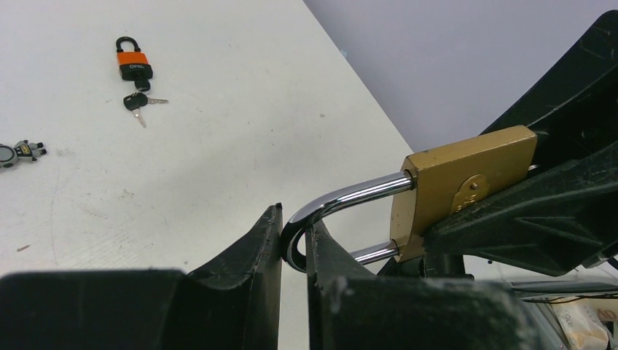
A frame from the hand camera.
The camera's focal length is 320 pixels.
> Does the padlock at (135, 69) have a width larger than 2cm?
yes
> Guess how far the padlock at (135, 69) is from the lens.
Somewhere near 49.2cm.
